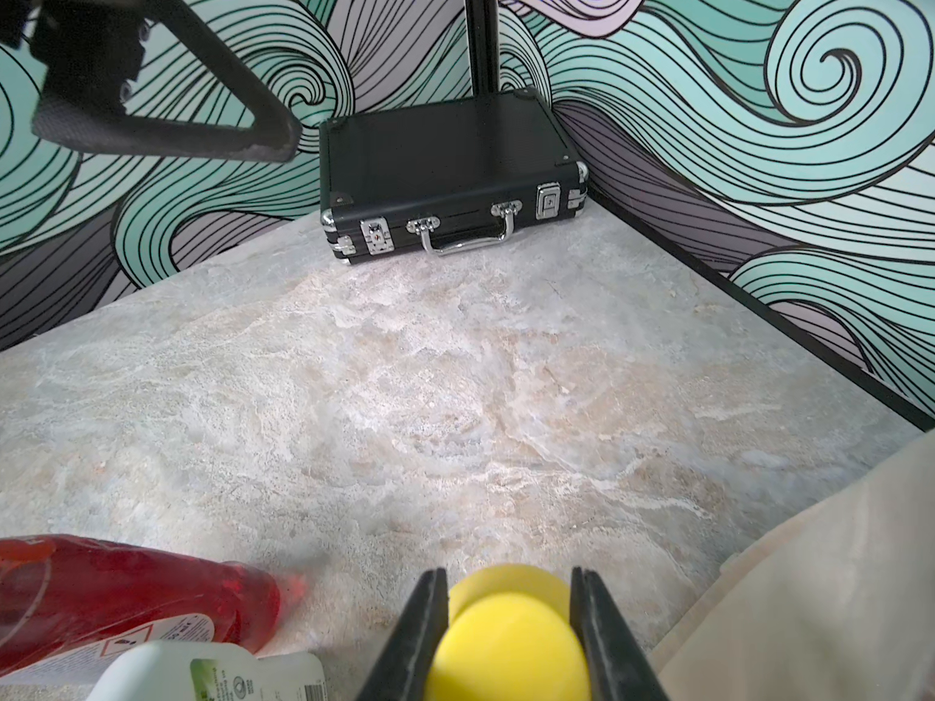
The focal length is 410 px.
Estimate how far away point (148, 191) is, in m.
0.47
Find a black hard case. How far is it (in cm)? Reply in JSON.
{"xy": [452, 158], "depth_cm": 48.1}
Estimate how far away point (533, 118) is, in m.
0.53
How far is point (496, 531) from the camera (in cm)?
31.4
